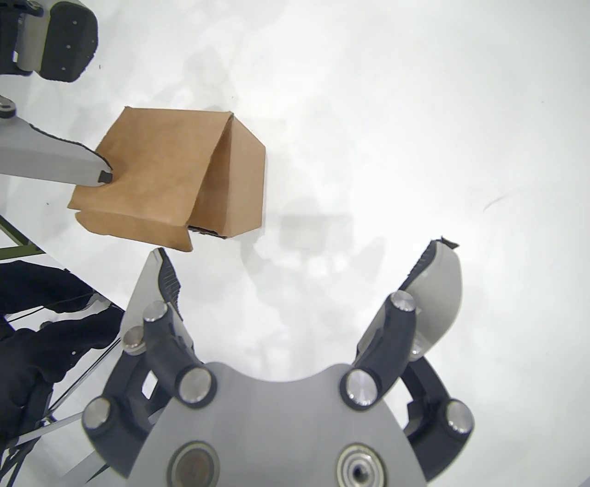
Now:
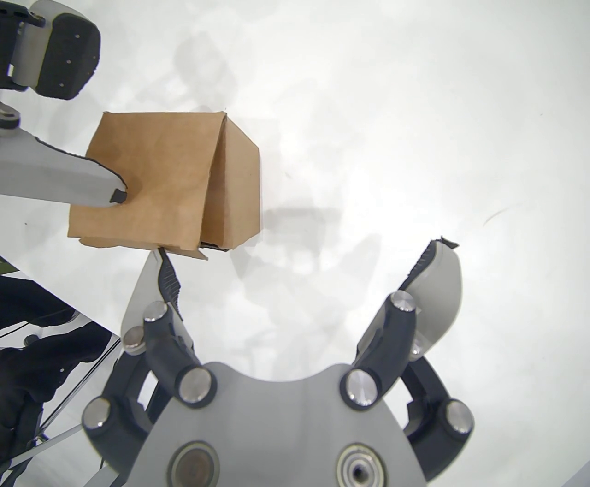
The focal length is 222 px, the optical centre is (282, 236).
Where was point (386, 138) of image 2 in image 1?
[392, 140]
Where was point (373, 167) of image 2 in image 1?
[378, 169]
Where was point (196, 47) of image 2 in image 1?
[211, 49]
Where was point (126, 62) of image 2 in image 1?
[145, 62]
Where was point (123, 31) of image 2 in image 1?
[144, 32]
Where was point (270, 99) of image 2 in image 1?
[280, 100]
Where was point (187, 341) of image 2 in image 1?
on the gripper
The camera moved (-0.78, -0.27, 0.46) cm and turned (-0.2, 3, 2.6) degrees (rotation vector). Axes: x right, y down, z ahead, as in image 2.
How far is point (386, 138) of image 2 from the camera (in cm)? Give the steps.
In image 1: (392, 140)
Lens distortion: small
Without the rotation = (392, 140) rotated by (0.2, -3, -2.6) degrees = (374, 137)
Shift in x = 374 - 386 = -12 px
Pixels from centre = 374 - 282 = 92 px
Depth = (focal length * move right - pixels from centre * move ahead) / shift = (222 * (-0.78) - 92 * 0.46) / (-12) = (-173.16 - 42.32) / (-12) = -215.48 / (-12) = 18.0 cm
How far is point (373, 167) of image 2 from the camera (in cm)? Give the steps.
In image 1: (378, 169)
Lens distortion: small
Without the rotation = (378, 169) rotated by (0.2, -3, -2.6) degrees = (362, 166)
Shift in x = 362 - 373 = -11 px
Pixels from centre = 362 - 282 = 80 px
Depth = (focal length * move right - pixels from centre * move ahead) / shift = (222 * (-0.78) - 80 * 0.46) / (-11) = (-173.16 - 36.8) / (-11) = -209.96 / (-11) = 19.1 cm
